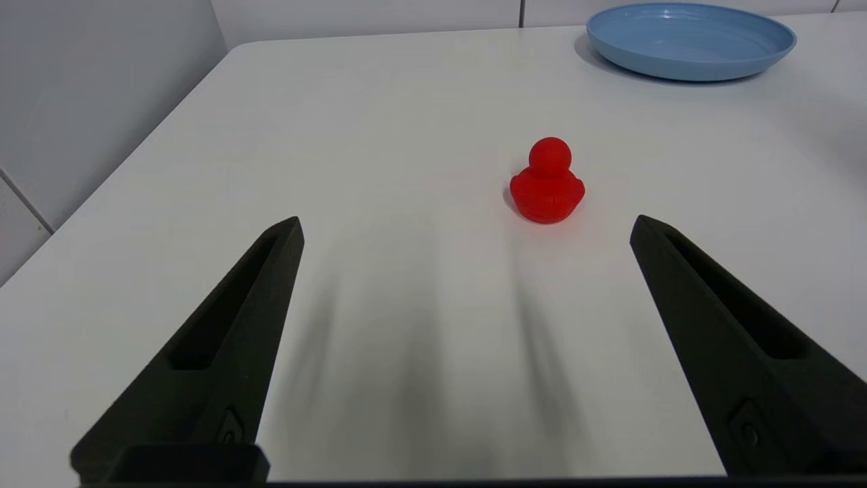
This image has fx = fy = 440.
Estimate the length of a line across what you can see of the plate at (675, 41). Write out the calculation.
True span ~ 19.3 cm
Edges: (589, 37), (793, 46)
Span in pixels = sqrt((793 - 589)**2 + (46 - 37)**2) = 204 px
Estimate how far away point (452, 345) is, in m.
0.211
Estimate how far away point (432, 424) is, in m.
0.182
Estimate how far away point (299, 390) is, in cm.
19.7
